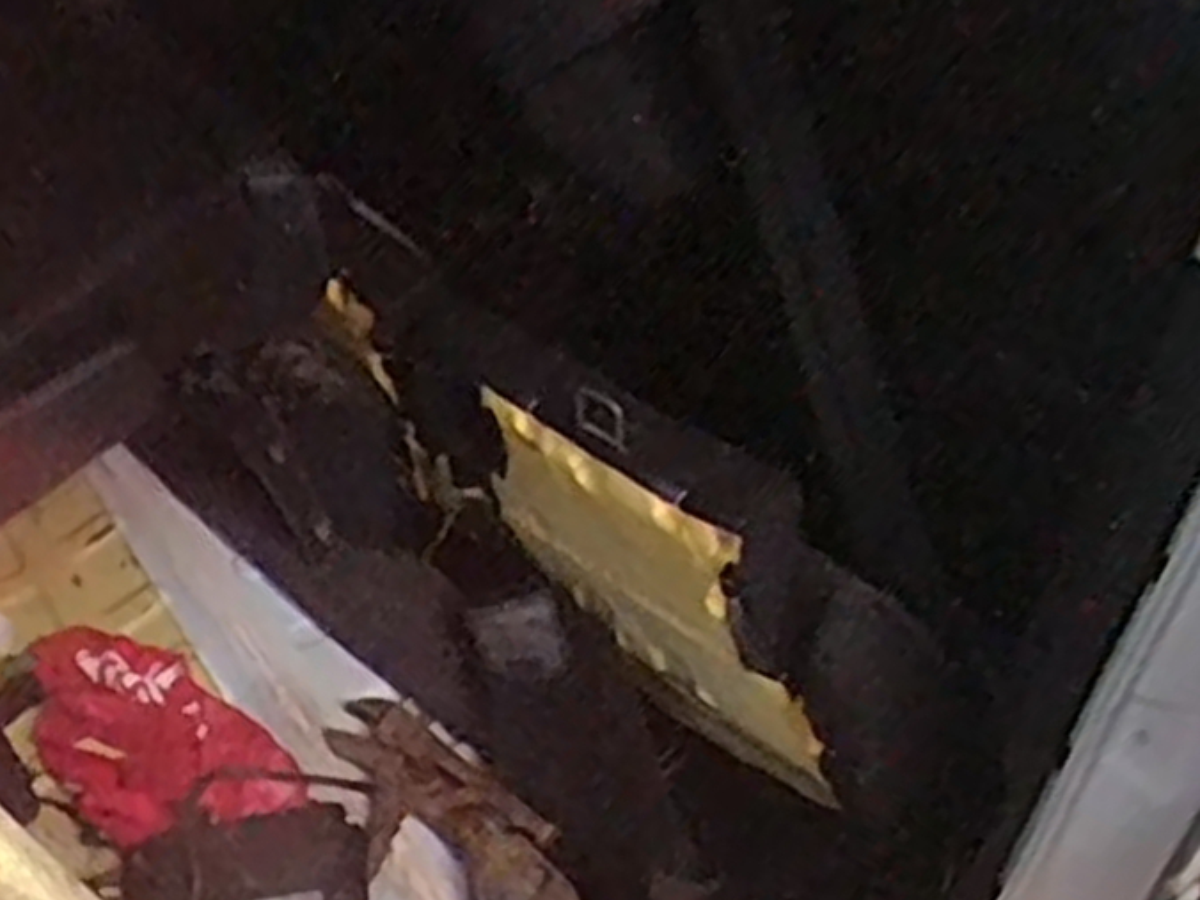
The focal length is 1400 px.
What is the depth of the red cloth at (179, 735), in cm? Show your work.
Edges: (39, 762), (296, 762)
Physical span ~ 21.0 cm
Span in pixels = 296 - 39 = 257 px
Distance = focal length * physical span / span in pixels = 1400 * 21.0 / 257 = 114.4 cm
